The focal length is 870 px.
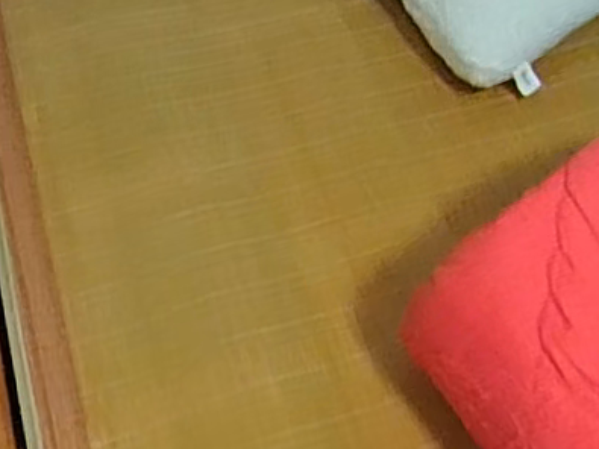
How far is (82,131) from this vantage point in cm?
95.0

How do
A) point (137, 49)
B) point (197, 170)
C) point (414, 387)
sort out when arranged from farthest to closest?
point (137, 49), point (197, 170), point (414, 387)

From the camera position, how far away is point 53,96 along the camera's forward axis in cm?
97.4

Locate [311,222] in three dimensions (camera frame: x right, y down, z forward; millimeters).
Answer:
(12, -3, 884)

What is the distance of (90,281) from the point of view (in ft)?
2.798

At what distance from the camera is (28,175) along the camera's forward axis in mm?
918

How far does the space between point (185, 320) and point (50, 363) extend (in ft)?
0.418

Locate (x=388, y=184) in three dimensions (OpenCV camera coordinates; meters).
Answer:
(0.095, -0.043, 0.924)

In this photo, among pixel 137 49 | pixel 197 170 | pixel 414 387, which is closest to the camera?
pixel 414 387

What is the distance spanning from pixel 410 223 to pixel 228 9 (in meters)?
0.362

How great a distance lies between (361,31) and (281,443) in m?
0.525

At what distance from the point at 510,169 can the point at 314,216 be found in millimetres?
227

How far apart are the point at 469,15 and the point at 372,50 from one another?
4.93 inches

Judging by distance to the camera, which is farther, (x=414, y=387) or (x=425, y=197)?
(x=425, y=197)

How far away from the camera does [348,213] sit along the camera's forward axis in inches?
35.33

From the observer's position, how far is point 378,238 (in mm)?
881

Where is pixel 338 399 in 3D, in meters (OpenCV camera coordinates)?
(0.035, 0.155, 0.783)

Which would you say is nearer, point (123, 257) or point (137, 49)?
point (123, 257)

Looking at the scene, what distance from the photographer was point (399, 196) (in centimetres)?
91.6

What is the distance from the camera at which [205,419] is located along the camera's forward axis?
784 mm

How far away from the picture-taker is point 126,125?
950mm

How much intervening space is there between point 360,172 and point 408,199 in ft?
0.199
